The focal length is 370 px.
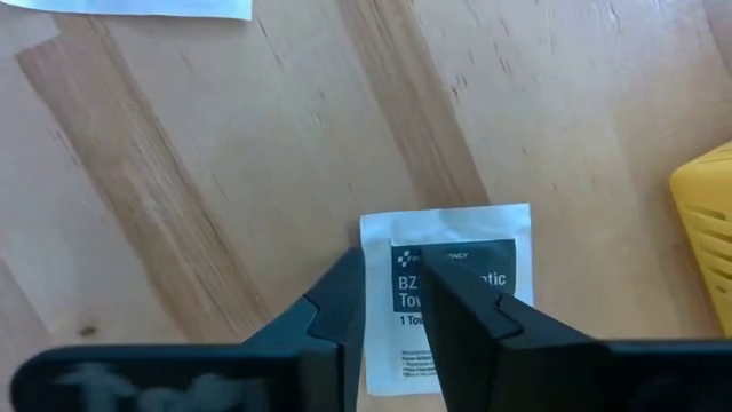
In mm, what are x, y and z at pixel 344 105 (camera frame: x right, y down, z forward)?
(-5, -24, 91)

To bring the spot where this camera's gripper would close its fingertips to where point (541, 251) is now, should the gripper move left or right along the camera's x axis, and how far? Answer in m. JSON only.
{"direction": "right", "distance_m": 0.038}

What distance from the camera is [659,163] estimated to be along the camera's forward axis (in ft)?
0.34

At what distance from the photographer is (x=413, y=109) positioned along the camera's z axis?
9.3 centimetres

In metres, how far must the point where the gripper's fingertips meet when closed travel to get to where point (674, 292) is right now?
0.08

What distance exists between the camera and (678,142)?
0.334 ft

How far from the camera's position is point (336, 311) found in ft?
0.22

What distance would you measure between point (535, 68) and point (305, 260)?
0.251 feet

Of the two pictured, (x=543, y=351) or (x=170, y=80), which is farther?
(x=170, y=80)

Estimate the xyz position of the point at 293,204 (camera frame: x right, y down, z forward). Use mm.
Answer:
(-18, 0, 93)

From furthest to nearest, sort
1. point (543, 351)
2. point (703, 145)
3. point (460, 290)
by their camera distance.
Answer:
point (703, 145), point (460, 290), point (543, 351)

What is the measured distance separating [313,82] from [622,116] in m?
0.08

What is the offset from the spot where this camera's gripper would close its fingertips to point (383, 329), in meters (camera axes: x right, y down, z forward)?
(-0.005, 0.015, -0.009)

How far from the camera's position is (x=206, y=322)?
3.78 inches

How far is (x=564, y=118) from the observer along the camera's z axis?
0.10 m

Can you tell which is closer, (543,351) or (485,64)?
(543,351)

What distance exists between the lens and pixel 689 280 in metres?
0.11

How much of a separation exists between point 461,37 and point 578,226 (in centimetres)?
6.0

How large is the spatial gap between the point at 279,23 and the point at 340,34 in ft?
0.05

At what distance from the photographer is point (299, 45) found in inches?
3.44

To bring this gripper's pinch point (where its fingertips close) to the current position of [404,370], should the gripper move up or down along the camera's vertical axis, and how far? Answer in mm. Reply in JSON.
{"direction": "down", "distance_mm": 27}

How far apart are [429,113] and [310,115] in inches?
1.16

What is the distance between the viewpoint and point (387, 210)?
0.315 feet

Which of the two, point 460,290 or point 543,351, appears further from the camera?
point 460,290

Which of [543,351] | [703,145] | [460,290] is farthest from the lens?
[703,145]

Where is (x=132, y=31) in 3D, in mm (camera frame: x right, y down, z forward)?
(-52, -39, 83)
